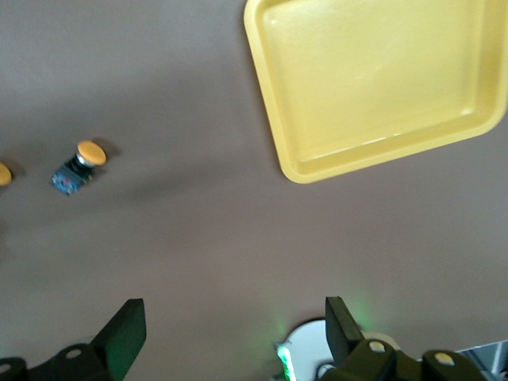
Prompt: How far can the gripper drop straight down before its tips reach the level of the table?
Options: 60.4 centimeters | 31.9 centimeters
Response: 31.9 centimeters

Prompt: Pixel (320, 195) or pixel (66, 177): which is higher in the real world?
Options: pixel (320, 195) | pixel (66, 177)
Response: pixel (66, 177)

